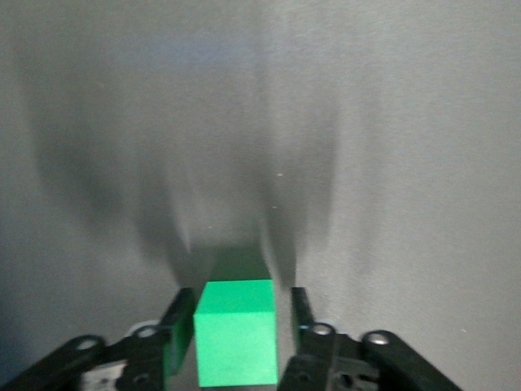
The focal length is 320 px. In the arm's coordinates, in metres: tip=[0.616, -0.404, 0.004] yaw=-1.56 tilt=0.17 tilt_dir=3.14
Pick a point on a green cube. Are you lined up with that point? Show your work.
Green cube: at (236, 331)
Where the gripper would land: (243, 318)
Gap right in the picture ≈ -0.001 m
Gap up in the picture ≈ 0.013 m, ignoring height (the point only appears below the landing spot because of the viewpoint)
Picture right, in the arm's axes = (cos(yaw), sin(yaw)) = (cos(-1.56), sin(-1.56)) = (0.011, -1.000)
Picture up, in the arm's axes = (-sin(yaw), cos(yaw)) = (1.000, 0.011)
Move = gap right × picture right + gap up × picture up = -0.001 × (0.011, -1.000) + 0.013 × (1.000, 0.011) = (0.013, 0.001) m
Target = tip + move = (0.616, -0.404) + (0.013, 0.001) = (0.629, -0.403) m
Length of the move = √(0.013² + 0.001²) = 0.013 m
Lined up (within 0.02 m)? 0.013 < 0.02, so yes
